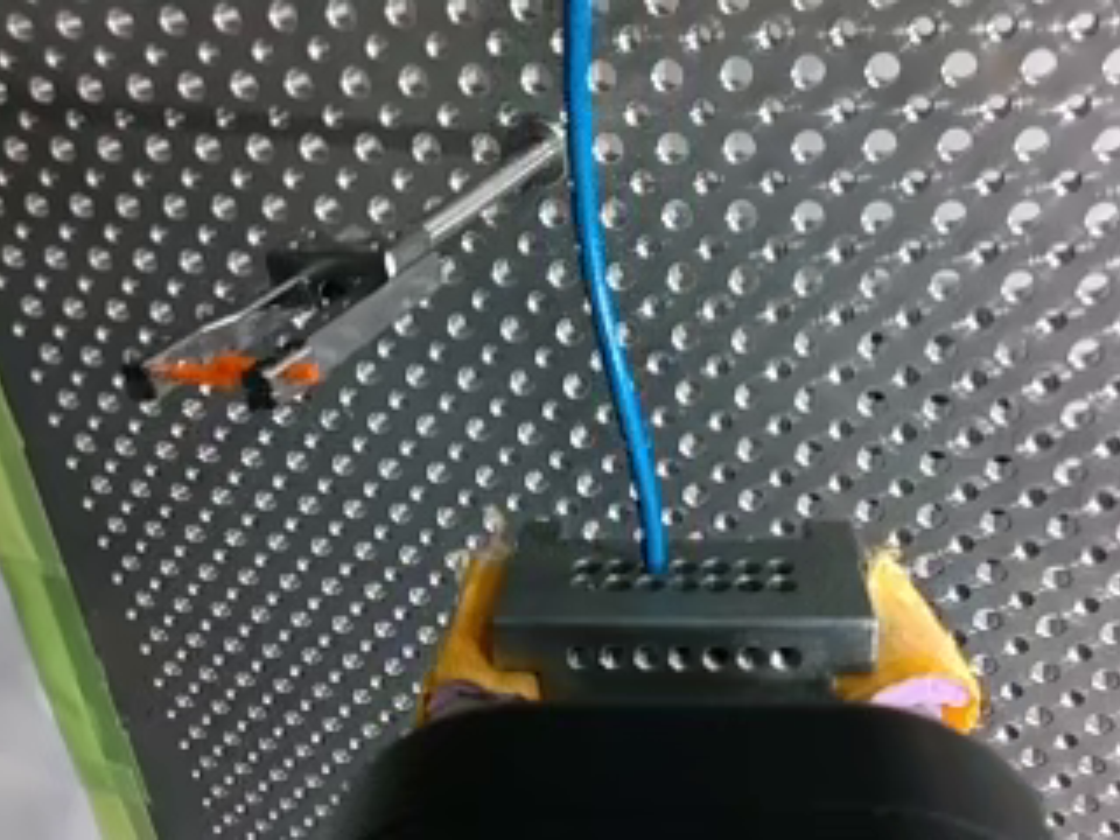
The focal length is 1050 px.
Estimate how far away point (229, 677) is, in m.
0.49
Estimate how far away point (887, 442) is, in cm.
33.9
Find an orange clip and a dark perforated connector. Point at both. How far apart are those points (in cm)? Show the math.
Orange clip: pixel (215, 372), depth ≈ 18.7 cm
Dark perforated connector: pixel (684, 593), depth ≈ 11.6 cm
Difference in the image plane ≈ 8.7 cm
Depth difference = 18.7 − 11.6 = 7.1 cm
Straight-line distance = √(difference in the image plane² + depth difference²) = √(8.7² + 7.1²) = 11.2 cm
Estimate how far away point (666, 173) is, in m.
0.31
